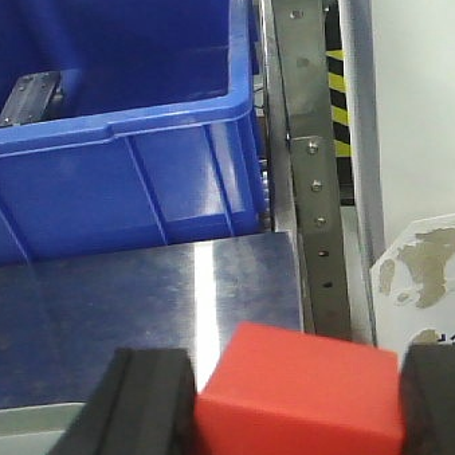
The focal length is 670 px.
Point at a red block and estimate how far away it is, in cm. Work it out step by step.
Position in the image: (297, 436)
Edges: (198, 437), (401, 449)
Size in pixels = sqrt((401 - 198)^2 + (449 - 437)^2) = 203 px
True size ≈ 2.9 cm
Distance from the camera = focal length * true size / size in pixels = 670 * 2.9 / 203 = 9.6 cm
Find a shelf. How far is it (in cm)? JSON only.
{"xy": [294, 113], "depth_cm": 73.9}
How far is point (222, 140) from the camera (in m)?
0.597
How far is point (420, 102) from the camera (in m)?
0.850
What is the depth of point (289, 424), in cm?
9.2
